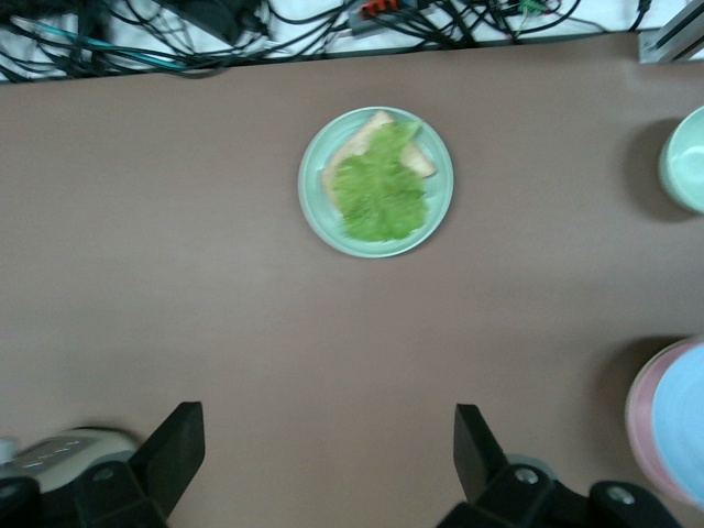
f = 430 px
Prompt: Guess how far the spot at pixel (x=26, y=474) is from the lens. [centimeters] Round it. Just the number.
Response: 48

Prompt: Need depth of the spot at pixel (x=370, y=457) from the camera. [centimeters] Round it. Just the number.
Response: 58

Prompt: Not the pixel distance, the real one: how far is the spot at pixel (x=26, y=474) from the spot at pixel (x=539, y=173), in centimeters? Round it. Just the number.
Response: 72

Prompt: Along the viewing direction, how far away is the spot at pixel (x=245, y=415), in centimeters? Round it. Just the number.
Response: 60

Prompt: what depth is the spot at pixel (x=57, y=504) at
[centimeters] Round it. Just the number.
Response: 10

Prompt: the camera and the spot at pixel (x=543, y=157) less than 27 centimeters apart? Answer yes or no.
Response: No

